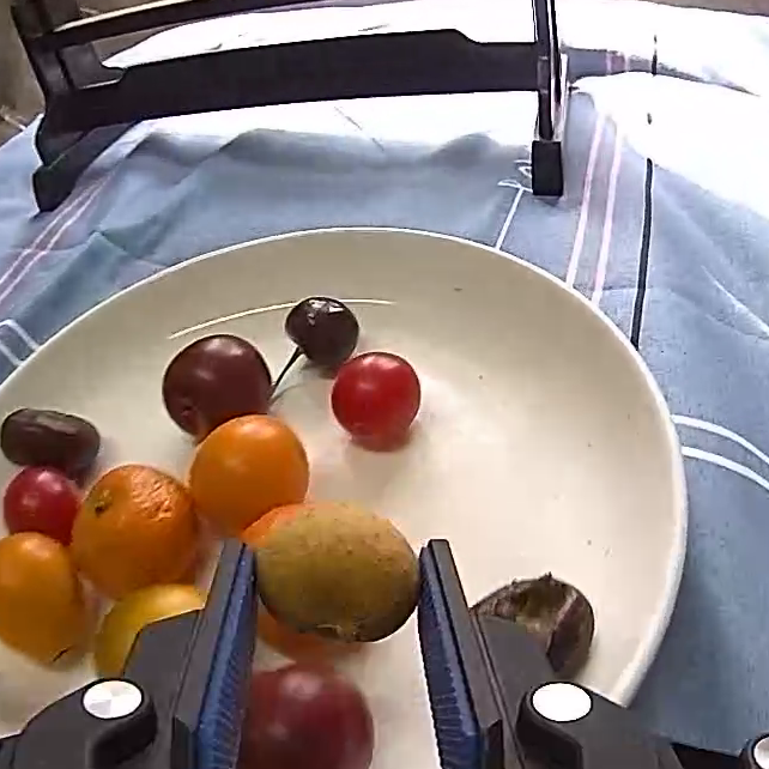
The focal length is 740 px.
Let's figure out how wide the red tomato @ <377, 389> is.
approx. 0.029 m

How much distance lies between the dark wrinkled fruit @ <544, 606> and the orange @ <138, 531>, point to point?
approx. 0.119 m

